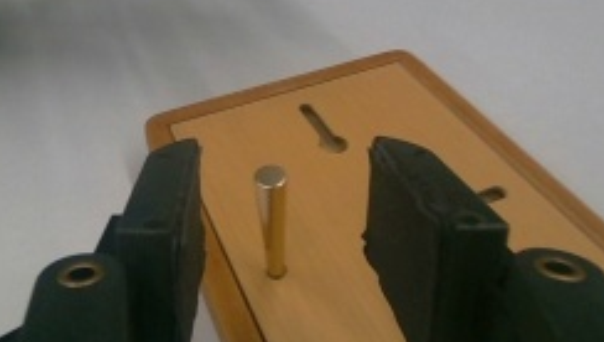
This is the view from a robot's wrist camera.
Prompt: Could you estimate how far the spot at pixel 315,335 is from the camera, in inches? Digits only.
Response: 5.8

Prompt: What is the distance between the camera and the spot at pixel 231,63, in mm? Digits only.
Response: 266

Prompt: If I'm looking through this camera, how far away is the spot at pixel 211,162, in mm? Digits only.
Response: 191

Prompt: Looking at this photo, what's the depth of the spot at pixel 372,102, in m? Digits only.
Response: 0.217

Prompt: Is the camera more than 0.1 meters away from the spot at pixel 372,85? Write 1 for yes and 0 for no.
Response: 1

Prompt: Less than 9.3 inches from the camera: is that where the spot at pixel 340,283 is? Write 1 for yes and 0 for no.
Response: 1

